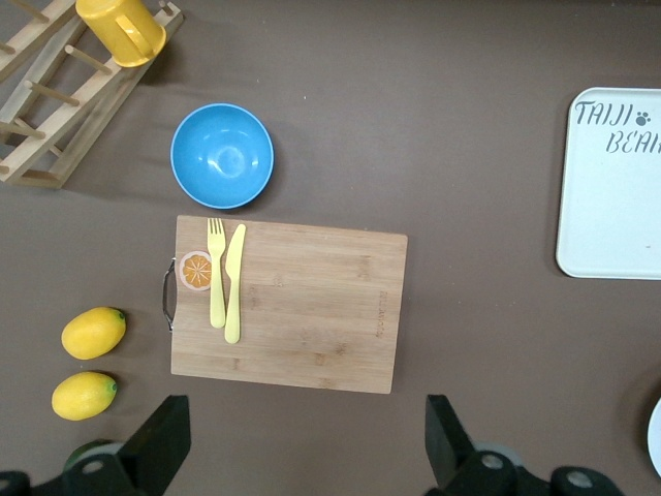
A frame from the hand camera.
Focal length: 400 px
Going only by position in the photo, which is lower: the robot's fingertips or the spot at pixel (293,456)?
the spot at pixel (293,456)
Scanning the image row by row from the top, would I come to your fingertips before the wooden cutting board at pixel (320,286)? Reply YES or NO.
NO
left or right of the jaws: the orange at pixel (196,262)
left
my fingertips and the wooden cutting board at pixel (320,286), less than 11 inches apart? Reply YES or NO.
NO
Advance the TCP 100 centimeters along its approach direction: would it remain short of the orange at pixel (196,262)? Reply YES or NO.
NO
